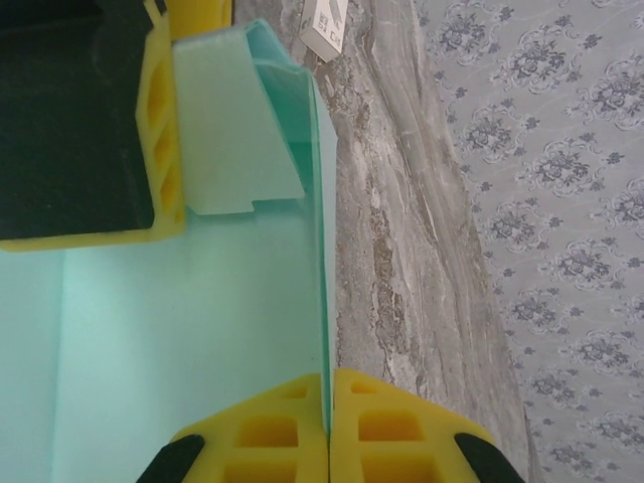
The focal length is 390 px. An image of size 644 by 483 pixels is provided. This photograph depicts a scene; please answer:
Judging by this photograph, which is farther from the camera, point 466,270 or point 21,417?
point 466,270

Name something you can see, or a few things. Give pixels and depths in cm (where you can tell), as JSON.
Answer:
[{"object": "upright panel", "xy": [324, 231]}, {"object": "tag", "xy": [324, 28], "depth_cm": 27.4}]

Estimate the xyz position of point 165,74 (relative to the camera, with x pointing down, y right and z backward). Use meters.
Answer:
(-0.032, -0.030, -0.075)

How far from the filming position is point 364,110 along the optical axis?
1.071ft

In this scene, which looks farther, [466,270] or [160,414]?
[466,270]

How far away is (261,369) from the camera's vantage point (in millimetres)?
126

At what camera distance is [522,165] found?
447 millimetres

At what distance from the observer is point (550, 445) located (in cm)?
55.7

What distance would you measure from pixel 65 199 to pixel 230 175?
44mm

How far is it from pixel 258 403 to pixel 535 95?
1.496 ft

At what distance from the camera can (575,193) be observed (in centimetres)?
42.8

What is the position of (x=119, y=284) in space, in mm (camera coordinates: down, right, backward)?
(15, -70, -134)

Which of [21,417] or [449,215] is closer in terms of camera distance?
[21,417]

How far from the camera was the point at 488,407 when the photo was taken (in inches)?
17.20

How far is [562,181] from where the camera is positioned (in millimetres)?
430

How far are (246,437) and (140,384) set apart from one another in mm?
84

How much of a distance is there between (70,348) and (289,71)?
12.1cm

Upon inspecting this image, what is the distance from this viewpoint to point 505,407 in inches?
18.70
